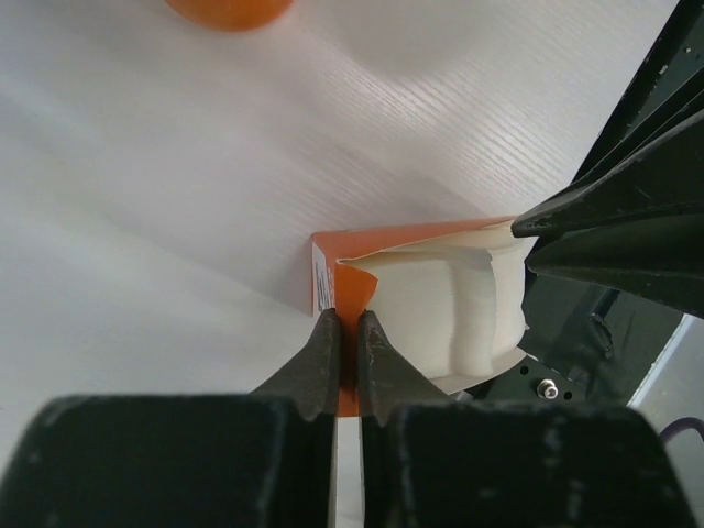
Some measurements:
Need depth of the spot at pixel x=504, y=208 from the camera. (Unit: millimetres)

281

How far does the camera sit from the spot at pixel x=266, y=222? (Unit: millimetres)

257

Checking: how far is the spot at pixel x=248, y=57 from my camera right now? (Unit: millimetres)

242

